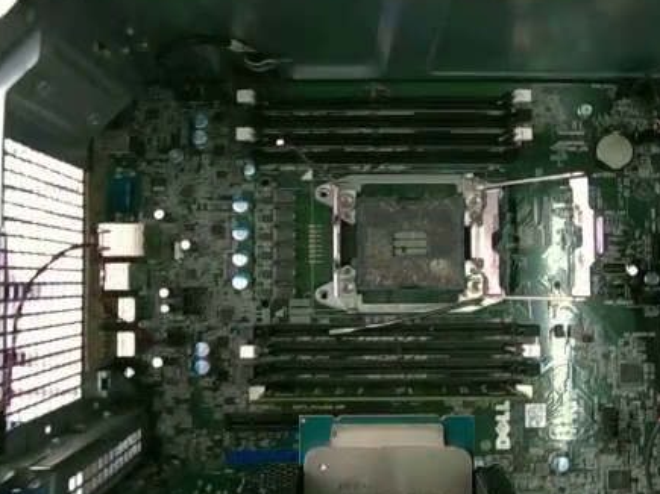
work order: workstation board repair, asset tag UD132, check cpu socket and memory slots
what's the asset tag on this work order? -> the asset tag is UD132.
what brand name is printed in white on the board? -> dell
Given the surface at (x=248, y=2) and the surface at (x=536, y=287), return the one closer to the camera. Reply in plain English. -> Measured from the camera, the closer of the surface at (x=248, y=2) and the surface at (x=536, y=287) is the surface at (x=248, y=2).
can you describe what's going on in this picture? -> it's a view into an open computer case with a green motherboard inside. the cpu socket in the middle is open and empty, with long dark memory slots above and below it. a processor with a metal lid is at the bottom edge, and there's a bright vented panel on the left.
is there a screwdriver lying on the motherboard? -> no, there isn't one
